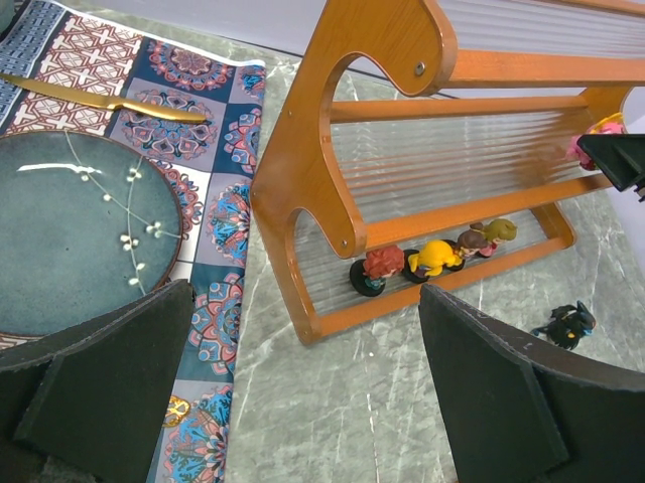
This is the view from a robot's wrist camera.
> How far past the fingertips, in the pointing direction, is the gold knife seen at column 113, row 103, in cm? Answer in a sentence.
Along where the gripper points, the separation between its tips and the gold knife seen at column 113, row 103 is 33.1 cm.
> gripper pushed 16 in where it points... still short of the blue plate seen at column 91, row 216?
no
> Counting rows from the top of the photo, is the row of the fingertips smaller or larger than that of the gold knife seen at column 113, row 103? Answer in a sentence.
The row number is larger for the fingertips.
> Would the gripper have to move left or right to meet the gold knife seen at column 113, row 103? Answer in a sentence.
Relative to the end effector, the gold knife seen at column 113, row 103 falls on the left.
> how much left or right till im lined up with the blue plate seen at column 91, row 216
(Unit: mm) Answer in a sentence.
The left/right displacement of the blue plate seen at column 91, row 216 relative to the tool tip is 223 mm to the left.
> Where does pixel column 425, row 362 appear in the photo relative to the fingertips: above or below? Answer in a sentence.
Pixel column 425, row 362 appears below the fingertips in the photo.
